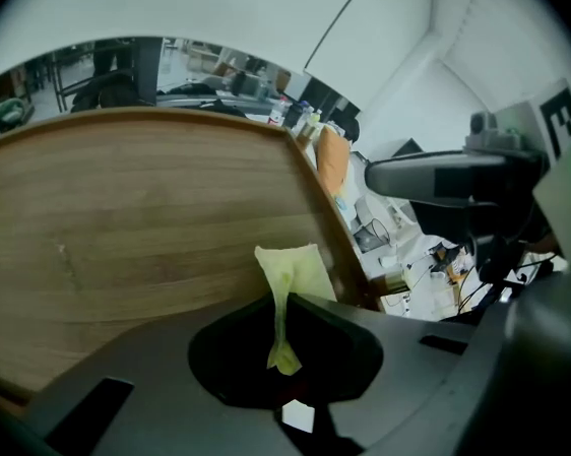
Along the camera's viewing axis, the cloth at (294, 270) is 12.3 centimeters out.
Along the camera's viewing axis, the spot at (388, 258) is 136.0 centimeters out.
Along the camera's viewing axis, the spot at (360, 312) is 7.0 centimeters out.
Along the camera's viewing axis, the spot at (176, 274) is 9.3 centimeters out.
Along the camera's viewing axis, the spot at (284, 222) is 15.7 centimeters out.
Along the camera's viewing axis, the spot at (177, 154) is 13.0 centimeters out.
